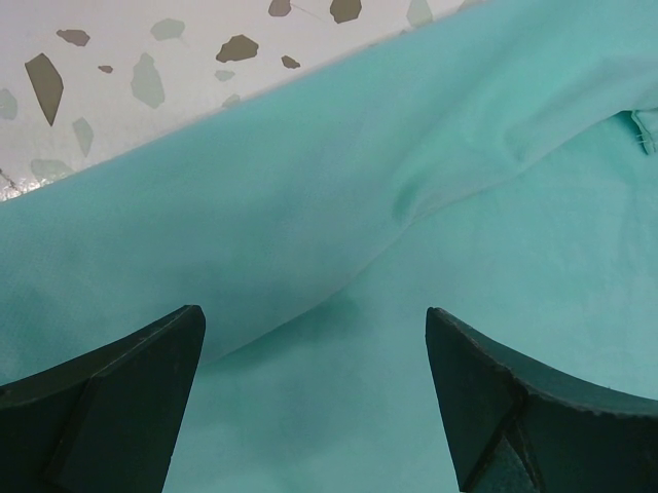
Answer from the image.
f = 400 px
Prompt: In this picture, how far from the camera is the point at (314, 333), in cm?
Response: 19.9 cm

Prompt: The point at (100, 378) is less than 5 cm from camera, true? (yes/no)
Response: No

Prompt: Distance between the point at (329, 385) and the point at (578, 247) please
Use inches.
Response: 6.7 in

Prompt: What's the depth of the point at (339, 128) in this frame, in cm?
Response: 19.3 cm

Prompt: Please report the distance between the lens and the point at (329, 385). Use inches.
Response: 8.0 in

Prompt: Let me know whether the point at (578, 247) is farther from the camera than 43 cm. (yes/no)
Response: No

